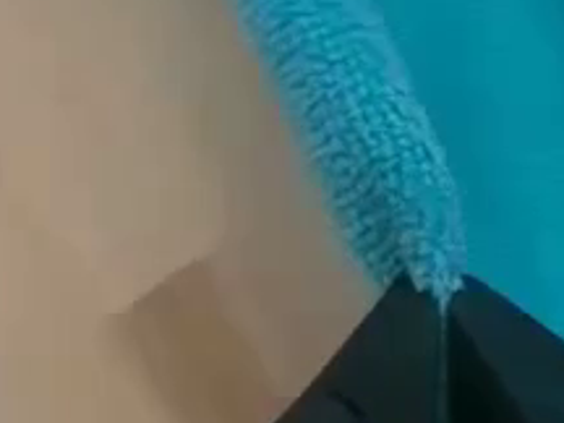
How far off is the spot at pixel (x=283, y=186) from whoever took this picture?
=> About 18.7 centimetres.
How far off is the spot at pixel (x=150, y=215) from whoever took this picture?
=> About 19.0 centimetres.
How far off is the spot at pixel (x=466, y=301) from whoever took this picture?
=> About 9.5 centimetres.
